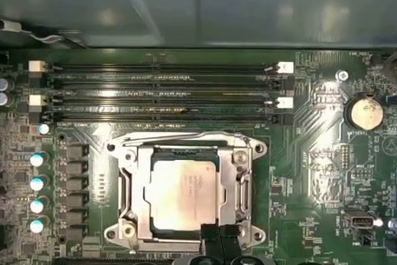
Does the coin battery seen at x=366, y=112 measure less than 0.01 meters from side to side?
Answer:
Nope.
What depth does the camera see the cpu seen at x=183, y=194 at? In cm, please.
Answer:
21.1 centimeters or so.
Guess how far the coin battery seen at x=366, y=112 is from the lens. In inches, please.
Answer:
8.4 inches or so.
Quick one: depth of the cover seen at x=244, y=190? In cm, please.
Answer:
21.2 centimeters or so.
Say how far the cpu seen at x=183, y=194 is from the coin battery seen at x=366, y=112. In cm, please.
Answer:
Around 12.4 centimeters, point to point.
